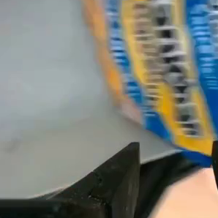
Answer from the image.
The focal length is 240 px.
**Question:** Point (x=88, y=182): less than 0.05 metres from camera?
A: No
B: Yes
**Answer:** A

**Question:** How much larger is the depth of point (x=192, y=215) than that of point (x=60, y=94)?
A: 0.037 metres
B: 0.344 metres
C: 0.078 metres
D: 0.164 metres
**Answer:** A

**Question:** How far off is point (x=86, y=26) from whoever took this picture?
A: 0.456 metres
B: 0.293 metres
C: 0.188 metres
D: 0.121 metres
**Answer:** C

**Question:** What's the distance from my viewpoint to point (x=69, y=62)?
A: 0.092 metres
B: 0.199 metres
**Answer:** B

